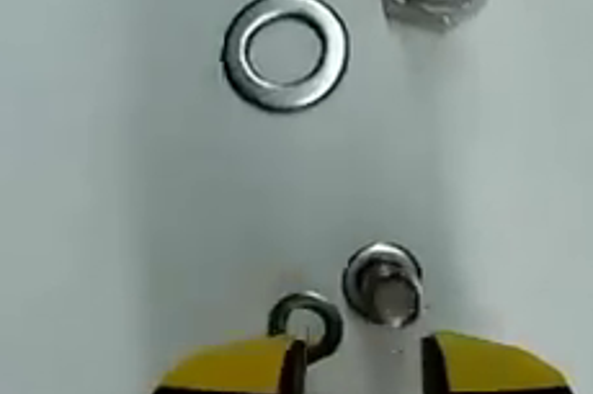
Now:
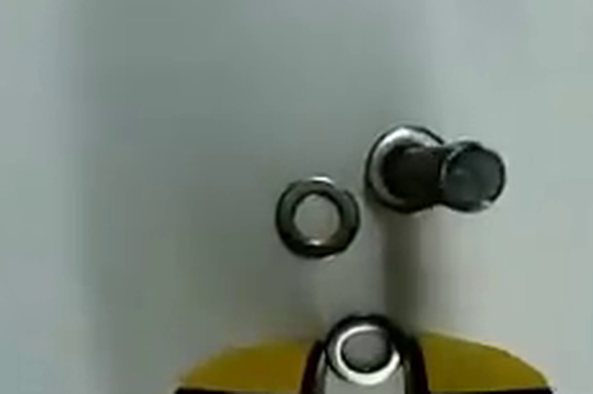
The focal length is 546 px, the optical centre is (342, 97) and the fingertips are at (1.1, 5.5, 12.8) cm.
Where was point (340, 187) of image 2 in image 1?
[324, 300]
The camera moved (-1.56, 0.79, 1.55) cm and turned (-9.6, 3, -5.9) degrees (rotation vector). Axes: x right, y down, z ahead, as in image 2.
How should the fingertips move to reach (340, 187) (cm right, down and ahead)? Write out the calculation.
In image 1: (324, 300)
Lens distortion: small
With the camera's turn undone = (324, 300) rotated by (9.6, -3, 5.9) degrees = (281, 198)
Shift in x = 281 - 340 = -59 px
Pixels from centre = 281 - 342 = -61 px
Depth = (focal length * move right - pixels from centre * move ahead) / shift = (546 * (-1.56) - (-61) * 1.55) / (-59) = (-851.76 - (-94.55)) / (-59) = -757.21 / (-59) = 12.8 cm
Right of the camera = (x - centre x) * depth / focal length = (340 - 342) * 12.8 / 546 = 0.0 cm
Down from the camera = (y - centre y) * depth / focal length = (187 - 97) * 12.8 / 546 = 2.1 cm
Offset = (right, down, depth) - fingertips = (0.0, 2.1, 12.8) - (1.1, 5.5, 12.8) = (-1.1, -3.4, 0.0) cm
Would closing now pinch that exact spot? no
